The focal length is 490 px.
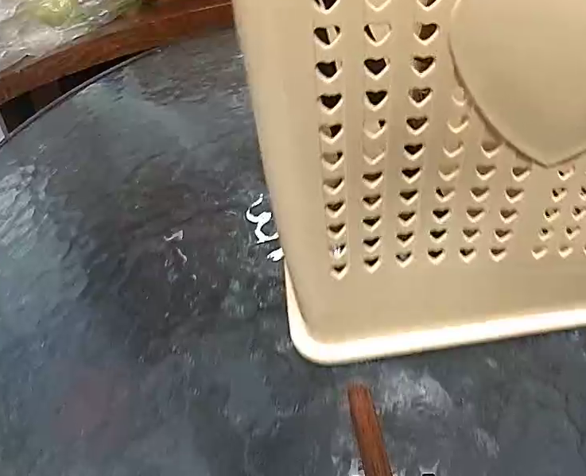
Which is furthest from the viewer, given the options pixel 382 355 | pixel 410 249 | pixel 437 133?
pixel 382 355

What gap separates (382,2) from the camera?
79 millimetres

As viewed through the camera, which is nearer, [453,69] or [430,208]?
[453,69]

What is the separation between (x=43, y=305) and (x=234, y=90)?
7.85 inches

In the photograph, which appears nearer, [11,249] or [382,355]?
[382,355]

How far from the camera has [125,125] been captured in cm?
32.4

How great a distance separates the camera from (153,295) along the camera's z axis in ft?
0.629

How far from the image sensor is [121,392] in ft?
0.521

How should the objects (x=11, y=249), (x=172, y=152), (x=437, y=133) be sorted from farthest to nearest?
(x=172, y=152), (x=11, y=249), (x=437, y=133)

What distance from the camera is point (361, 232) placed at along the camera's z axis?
0.119 m

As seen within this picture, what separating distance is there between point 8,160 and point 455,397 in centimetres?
35.3

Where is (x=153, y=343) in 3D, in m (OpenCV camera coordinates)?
(-0.053, 0.036, 0.173)

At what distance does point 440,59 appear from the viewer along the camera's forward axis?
87 millimetres

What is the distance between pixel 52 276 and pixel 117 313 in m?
0.053

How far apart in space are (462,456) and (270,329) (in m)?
0.079

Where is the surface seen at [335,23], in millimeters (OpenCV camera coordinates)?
(6, -39, 82)

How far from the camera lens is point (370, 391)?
0.476 feet

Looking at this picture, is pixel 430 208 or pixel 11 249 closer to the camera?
pixel 430 208

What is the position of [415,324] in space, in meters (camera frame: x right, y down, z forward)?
(0.038, 0.027, 0.147)

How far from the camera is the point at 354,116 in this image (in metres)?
0.096

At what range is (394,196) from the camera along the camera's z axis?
0.365ft

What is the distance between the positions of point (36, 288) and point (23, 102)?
0.578 meters

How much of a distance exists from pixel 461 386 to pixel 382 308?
3.7 centimetres
